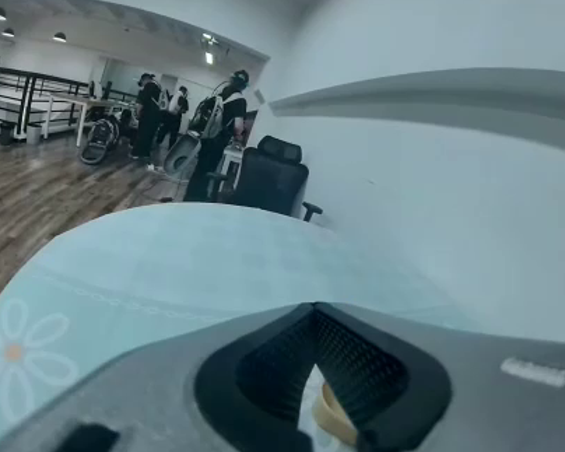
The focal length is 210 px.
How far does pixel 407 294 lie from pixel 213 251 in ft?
1.782

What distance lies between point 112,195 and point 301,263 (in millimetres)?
2225

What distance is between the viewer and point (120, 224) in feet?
1.313

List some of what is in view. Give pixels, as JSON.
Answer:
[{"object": "small pale label", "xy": [536, 370]}]

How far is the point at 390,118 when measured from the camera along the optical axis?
0.906 m

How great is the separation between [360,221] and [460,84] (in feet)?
2.507

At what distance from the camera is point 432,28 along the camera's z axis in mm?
517

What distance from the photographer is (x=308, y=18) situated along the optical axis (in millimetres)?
1945

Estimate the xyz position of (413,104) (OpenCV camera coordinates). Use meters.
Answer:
(0.609, -0.567, 0.781)

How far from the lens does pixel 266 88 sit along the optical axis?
8.706 feet

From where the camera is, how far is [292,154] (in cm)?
158.0

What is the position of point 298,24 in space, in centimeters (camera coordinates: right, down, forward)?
(16.8, -293.3, 229.0)

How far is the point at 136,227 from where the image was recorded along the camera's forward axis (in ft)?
1.364

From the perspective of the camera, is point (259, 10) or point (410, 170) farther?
point (259, 10)

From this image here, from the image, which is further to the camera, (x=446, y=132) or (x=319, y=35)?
(x=319, y=35)

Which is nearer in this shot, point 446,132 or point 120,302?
point 120,302

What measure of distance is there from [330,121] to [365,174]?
2.072 ft

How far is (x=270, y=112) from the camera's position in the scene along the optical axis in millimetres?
2769
